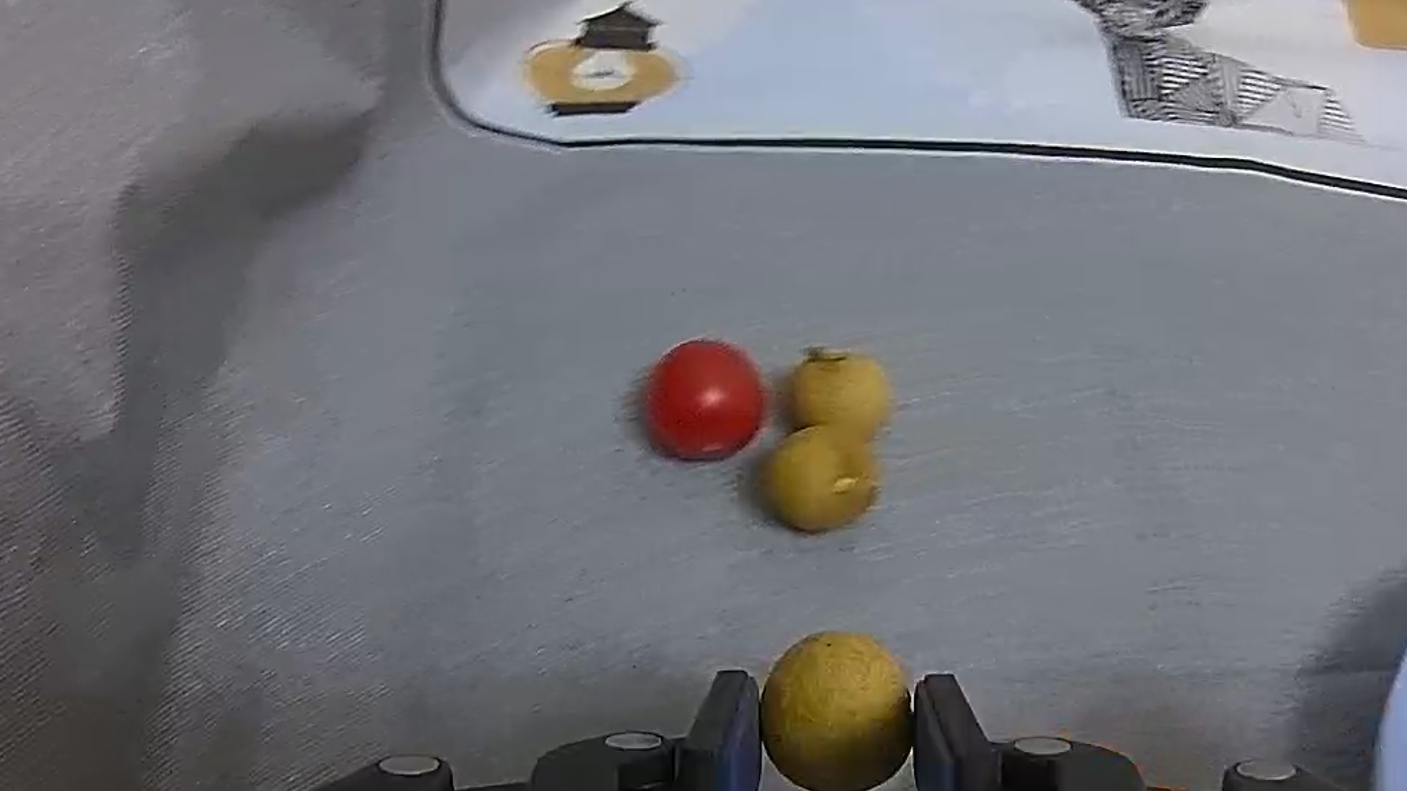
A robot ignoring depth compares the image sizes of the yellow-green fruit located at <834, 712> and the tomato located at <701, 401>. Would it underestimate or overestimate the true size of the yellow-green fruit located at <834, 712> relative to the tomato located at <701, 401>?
overestimate
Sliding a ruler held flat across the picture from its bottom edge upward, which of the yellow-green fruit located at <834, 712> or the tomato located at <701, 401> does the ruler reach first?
the yellow-green fruit
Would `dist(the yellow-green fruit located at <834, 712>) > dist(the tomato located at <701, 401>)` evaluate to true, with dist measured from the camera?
no
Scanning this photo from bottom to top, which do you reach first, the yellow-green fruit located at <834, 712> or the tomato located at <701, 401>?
the yellow-green fruit
